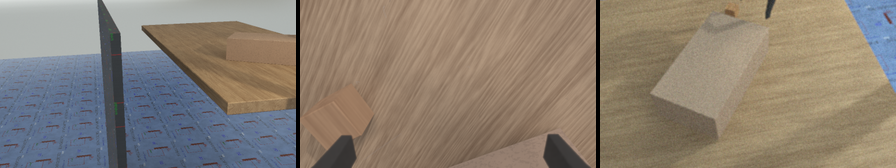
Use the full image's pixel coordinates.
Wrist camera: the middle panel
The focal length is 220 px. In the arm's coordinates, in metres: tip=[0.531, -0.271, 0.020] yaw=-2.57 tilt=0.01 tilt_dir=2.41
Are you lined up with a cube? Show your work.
Cube: pixel (338, 116)
Going straight down, the gripper lands at: (448, 89)
Offset right in the image ≈ -0.063 m
Offset up in the image ≈ -0.005 m
Image right, in the arm's axes = (cos(yaw), sin(yaw)) = (cos(-2.57), sin(-2.57)) = (-0.841, -0.541)
Image up, in the arm's axes = (-sin(yaw), cos(yaw)) = (0.541, -0.841)
Move = offset right × image right + offset up × image up = -0.063 × (-0.841, -0.541) + (-0.005) × (0.541, -0.841) = (0.050, 0.038) m
Target = tip + move = (0.531, -0.271) + (0.050, 0.038) = (0.581, -0.233) m
Length of the move = √(0.050² + 0.038²) = 0.063 m
Lined up (within 0.02 m)? 0.063 ≥ 0.02, so no
